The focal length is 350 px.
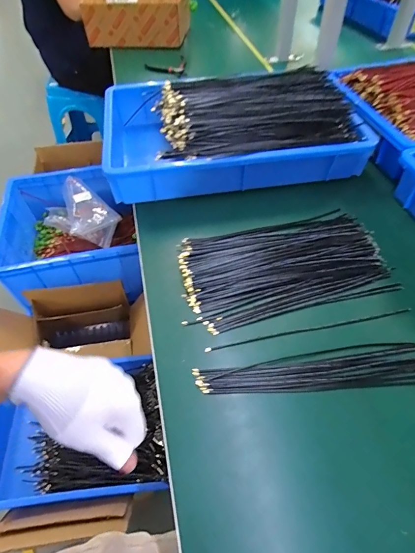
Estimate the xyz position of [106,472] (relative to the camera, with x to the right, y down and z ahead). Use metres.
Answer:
(-0.214, 0.416, 0.731)

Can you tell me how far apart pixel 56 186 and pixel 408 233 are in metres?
1.094

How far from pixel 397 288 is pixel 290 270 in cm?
14.5

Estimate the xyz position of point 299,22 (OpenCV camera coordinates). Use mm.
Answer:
(233, -644, 874)

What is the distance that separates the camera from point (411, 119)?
0.585 meters

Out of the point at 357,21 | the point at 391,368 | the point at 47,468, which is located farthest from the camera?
the point at 357,21

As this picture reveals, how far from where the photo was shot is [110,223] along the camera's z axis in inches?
44.18

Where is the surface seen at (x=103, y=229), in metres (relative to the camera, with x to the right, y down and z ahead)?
(-0.342, -0.154, 1.131)

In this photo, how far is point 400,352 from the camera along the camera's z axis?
15.92 inches

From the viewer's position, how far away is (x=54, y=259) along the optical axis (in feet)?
3.001

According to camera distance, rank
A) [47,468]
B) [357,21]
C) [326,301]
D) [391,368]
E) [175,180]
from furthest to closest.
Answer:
[357,21]
[47,468]
[175,180]
[326,301]
[391,368]

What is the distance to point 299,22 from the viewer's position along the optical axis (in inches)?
34.41

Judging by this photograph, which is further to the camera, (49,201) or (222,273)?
(49,201)

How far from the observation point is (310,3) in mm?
845

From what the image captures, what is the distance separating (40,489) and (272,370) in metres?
0.646

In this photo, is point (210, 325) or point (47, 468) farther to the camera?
point (47, 468)

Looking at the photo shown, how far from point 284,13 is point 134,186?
0.668 metres

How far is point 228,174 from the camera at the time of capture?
55.3 cm

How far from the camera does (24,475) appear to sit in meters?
0.751

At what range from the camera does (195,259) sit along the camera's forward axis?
487mm

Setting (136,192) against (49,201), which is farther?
(49,201)

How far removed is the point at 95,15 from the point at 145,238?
0.838 metres

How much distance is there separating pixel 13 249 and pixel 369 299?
1.012 meters
